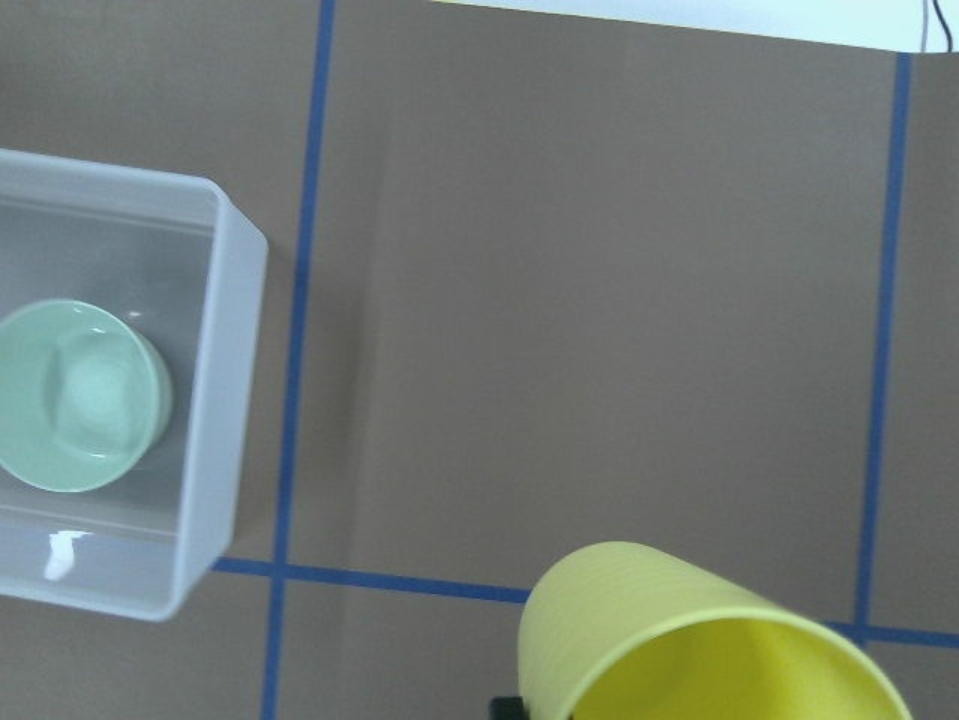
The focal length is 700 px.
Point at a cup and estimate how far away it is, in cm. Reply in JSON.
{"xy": [84, 383], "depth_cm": 48.0}
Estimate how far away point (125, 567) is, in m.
0.462
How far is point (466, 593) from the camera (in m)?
0.477
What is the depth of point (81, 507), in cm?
48.1
